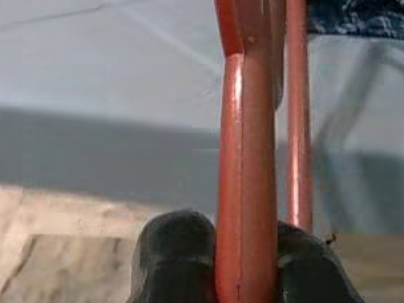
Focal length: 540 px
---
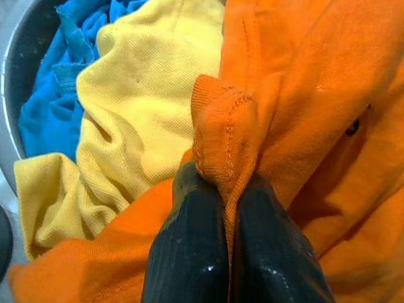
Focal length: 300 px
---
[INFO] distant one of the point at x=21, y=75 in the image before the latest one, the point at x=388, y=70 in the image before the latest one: the point at x=388, y=70 in the image before the latest one
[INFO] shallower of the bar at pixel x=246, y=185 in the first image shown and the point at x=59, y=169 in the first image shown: the bar at pixel x=246, y=185 in the first image shown
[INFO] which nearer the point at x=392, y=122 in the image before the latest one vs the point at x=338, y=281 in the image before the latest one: the point at x=338, y=281 in the image before the latest one
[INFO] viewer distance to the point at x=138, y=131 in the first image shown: 224mm
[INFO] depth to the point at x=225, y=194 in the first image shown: 75mm
